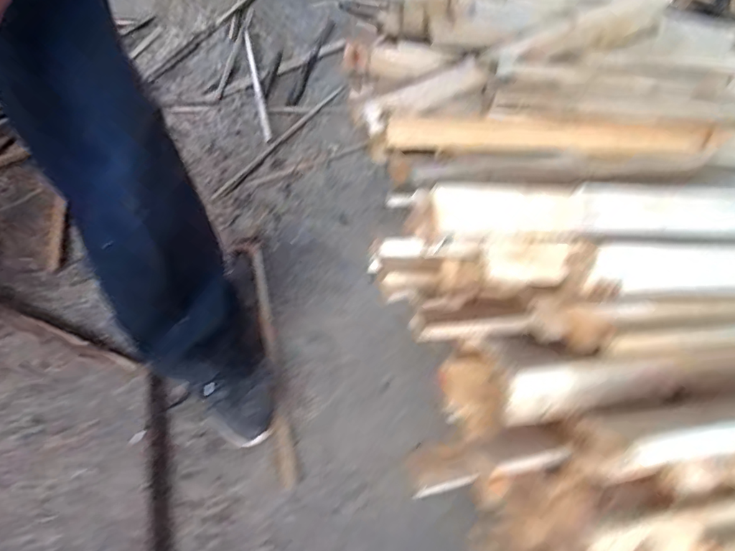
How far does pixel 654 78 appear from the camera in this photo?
0.783m

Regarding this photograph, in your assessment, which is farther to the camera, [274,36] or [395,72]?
[274,36]

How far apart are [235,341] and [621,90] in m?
0.692

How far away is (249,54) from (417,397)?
1045 mm

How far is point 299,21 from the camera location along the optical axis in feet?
4.983

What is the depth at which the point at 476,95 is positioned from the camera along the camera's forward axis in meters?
0.743

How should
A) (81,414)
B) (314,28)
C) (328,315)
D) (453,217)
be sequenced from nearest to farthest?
(453,217), (81,414), (328,315), (314,28)

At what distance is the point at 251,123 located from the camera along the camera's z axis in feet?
3.988

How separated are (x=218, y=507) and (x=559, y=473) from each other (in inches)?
19.86

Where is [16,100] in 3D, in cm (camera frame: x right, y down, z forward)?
(-32.3, -16.1, 49.0)

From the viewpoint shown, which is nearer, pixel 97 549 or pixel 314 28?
pixel 97 549

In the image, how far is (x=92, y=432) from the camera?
754 mm

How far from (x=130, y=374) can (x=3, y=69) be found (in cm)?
48.8

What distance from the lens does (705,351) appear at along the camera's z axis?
0.421m

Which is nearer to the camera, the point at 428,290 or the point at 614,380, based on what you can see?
the point at 614,380

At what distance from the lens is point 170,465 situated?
72.8cm

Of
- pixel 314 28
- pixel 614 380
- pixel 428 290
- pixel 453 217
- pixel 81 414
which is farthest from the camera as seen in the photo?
pixel 314 28

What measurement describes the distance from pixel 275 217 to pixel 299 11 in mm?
861

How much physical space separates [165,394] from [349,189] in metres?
0.554

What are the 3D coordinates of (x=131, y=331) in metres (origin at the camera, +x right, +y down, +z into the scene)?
(-0.304, 0.072, 0.678)

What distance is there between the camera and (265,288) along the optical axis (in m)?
0.913

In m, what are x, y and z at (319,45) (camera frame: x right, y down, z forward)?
(-0.130, -0.627, 1.396)

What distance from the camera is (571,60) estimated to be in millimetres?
721
